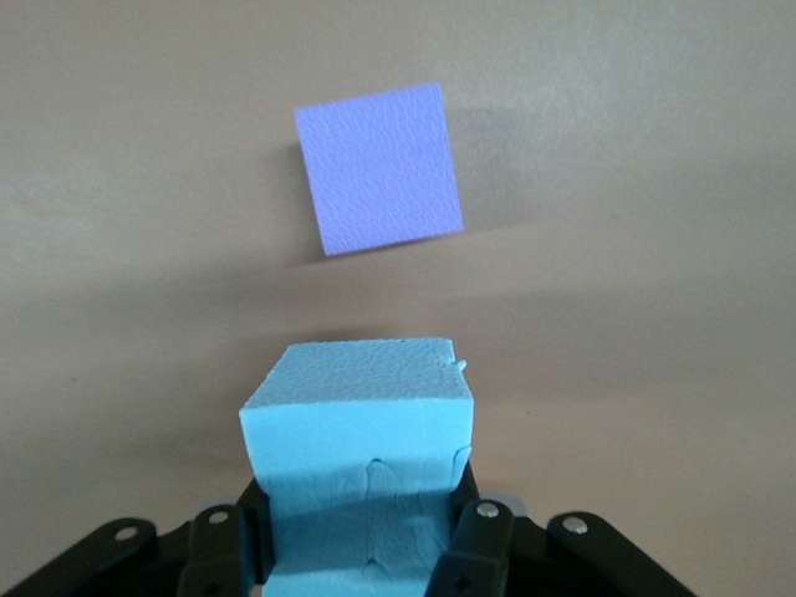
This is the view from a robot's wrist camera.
Work out whether the blue block at (357, 428) or the purple block at (377, 149) is the more distant one.
That's the purple block.
How much is the width of the purple block at (377, 149) (centimeters)?
roughly 5.8 cm
